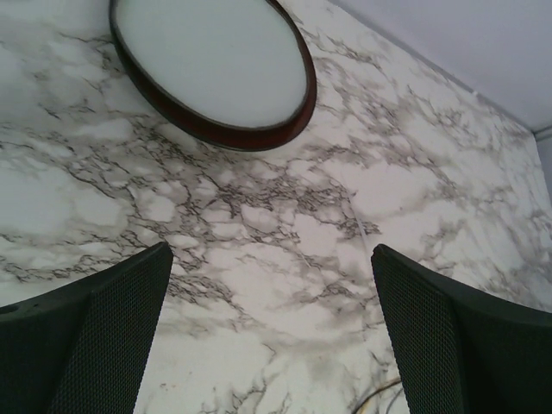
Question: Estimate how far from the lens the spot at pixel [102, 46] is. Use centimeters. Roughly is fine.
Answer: Estimated at 27cm.

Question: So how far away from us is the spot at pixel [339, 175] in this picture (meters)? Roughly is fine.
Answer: The depth is 0.38m.

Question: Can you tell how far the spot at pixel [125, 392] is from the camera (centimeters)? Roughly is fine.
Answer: Close to 11cm.

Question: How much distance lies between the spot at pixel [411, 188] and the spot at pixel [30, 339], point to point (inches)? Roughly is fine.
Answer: I get 18in.

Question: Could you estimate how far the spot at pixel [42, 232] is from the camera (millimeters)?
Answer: I'd say 220mm.

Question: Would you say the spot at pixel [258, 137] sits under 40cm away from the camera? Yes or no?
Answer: yes

